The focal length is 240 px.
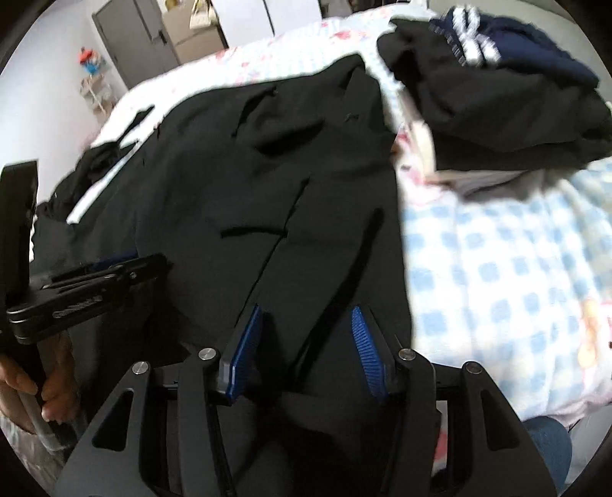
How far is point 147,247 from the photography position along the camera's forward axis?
0.595 ft

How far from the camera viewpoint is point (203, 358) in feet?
0.25

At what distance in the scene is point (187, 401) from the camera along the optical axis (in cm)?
5.4
